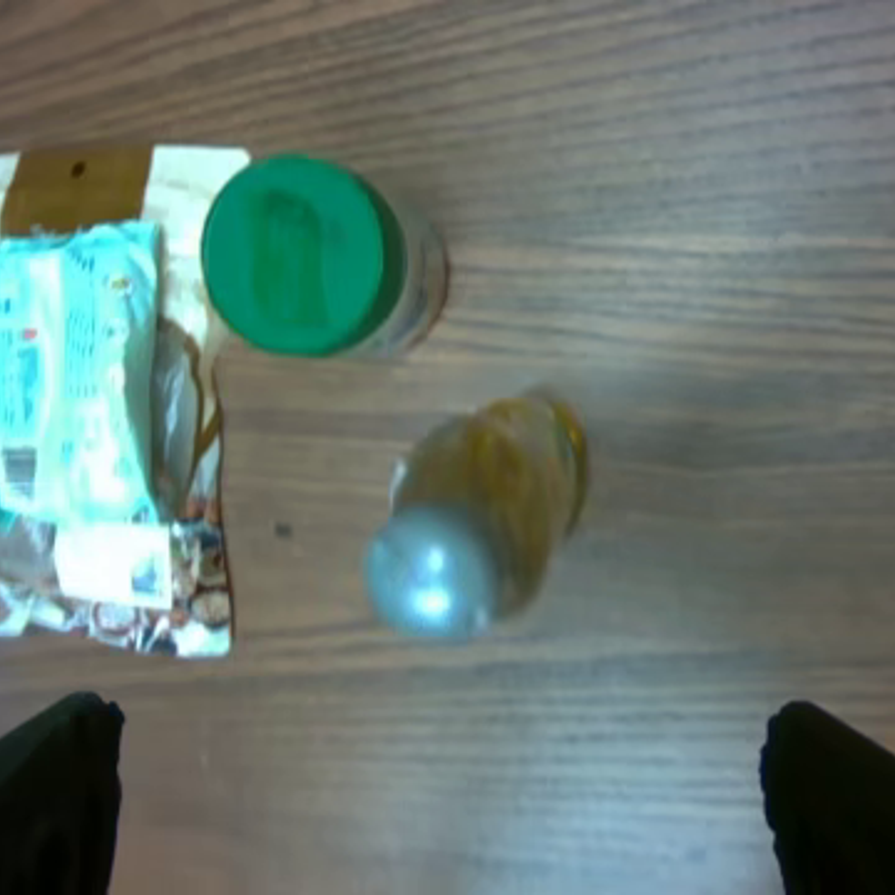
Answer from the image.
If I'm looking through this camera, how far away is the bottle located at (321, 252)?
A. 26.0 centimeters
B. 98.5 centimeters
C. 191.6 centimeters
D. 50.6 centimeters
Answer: A. 26.0 centimeters
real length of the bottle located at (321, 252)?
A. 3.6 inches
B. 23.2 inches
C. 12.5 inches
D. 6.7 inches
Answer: A. 3.6 inches
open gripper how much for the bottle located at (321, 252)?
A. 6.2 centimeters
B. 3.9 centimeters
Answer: A. 6.2 centimeters
